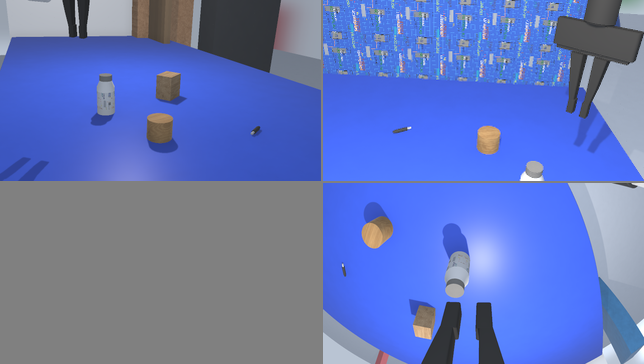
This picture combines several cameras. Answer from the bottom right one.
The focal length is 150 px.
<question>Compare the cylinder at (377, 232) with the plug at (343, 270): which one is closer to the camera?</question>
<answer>The cylinder.</answer>
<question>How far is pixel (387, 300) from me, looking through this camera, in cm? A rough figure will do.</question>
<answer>37 centimetres.</answer>
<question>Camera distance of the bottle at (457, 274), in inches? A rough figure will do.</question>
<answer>9 inches.</answer>
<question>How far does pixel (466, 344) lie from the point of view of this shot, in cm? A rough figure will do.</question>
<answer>52 centimetres.</answer>
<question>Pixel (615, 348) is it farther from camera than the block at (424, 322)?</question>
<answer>Yep.</answer>
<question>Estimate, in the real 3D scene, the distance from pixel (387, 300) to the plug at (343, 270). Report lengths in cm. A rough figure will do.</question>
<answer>17 centimetres.</answer>
